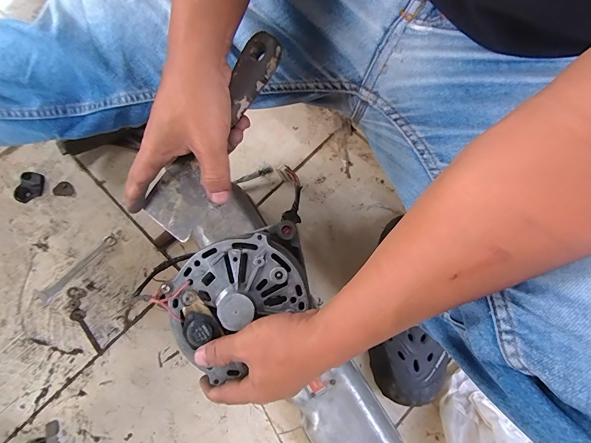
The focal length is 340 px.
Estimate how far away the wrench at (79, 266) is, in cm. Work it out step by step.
Edges: (40, 301), (115, 235)
Real size parallel to the image plane ≈ 16.6 cm
Size in the image = sqrt((115 - 40)^2 + (301 - 235)^2) = 100 px
Depth = focal length * real size / size in the image = 340 * 16.6 / 100 = 56.4 cm
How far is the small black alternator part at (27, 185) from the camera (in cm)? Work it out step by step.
Edges: (27, 171), (27, 203)
Real size parallel to the image plane ≈ 5.5 cm
Size in the image = 203 - 171 = 32 px
Depth = focal length * real size / size in the image = 340 * 5.5 / 32 = 58.4 cm
